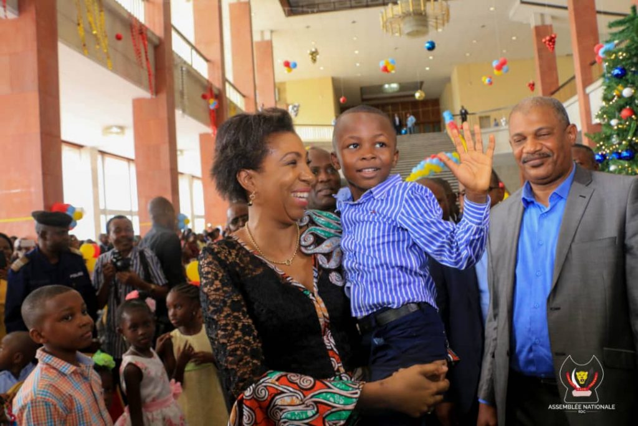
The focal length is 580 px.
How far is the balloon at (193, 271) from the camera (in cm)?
522.7
